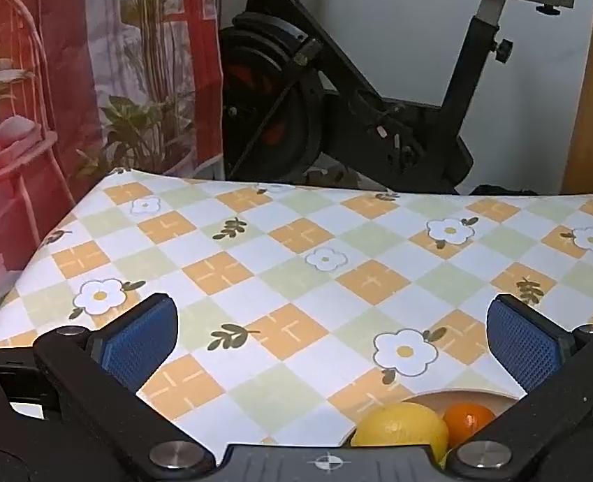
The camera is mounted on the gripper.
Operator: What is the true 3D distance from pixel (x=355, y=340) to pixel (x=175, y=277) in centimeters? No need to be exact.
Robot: About 19 cm apart.
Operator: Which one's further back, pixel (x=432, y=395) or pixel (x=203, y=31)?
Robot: My answer is pixel (x=203, y=31).
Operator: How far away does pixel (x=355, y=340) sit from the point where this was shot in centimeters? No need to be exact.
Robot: That's 44 cm.
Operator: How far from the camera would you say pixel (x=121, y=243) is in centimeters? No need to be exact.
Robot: Roughly 56 cm from the viewpoint.
